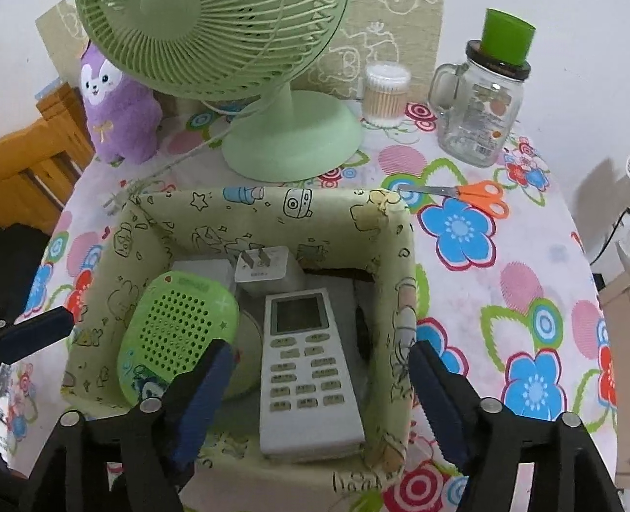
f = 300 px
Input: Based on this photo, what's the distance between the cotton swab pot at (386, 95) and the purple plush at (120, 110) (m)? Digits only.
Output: 0.337
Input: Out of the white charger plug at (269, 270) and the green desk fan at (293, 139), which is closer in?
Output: white charger plug
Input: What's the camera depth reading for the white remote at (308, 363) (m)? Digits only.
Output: 0.145
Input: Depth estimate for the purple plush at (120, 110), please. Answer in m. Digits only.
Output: 0.297
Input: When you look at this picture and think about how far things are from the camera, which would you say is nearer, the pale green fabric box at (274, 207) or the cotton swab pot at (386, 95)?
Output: pale green fabric box
